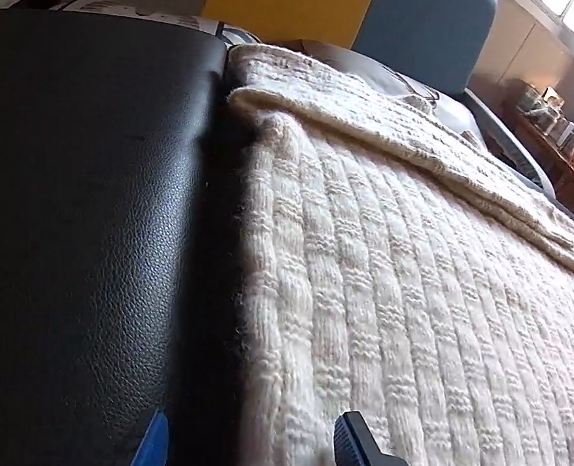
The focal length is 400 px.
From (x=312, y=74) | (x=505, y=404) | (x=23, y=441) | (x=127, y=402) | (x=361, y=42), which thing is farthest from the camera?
(x=361, y=42)

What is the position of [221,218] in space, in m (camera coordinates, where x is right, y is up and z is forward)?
(-0.033, 0.008, 0.204)

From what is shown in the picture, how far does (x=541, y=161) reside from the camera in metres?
1.292

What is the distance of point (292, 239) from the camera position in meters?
0.188

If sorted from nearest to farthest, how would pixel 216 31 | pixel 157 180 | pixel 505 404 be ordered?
pixel 505 404 → pixel 157 180 → pixel 216 31

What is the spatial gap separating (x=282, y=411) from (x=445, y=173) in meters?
0.264

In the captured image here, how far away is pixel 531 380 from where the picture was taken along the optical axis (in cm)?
19.3

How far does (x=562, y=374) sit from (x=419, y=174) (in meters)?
0.188

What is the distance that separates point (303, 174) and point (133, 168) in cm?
9.6

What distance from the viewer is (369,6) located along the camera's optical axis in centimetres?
92.3

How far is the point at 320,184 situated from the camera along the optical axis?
9.06 inches

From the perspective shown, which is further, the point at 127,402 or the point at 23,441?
the point at 127,402

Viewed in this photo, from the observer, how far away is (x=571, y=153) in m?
1.180

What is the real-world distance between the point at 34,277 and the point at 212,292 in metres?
0.078

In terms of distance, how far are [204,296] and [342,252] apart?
0.229 feet

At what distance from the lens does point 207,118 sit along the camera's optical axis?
0.284 meters

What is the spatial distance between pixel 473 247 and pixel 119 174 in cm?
23.5

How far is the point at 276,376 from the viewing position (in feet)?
0.425

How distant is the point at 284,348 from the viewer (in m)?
0.140

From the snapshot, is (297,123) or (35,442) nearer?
(35,442)

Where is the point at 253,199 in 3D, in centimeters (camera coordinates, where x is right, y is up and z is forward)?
(-1.6, 1.6, 19.3)

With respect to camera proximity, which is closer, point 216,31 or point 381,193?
point 381,193

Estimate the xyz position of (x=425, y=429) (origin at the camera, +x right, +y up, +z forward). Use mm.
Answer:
(59, -77, 141)
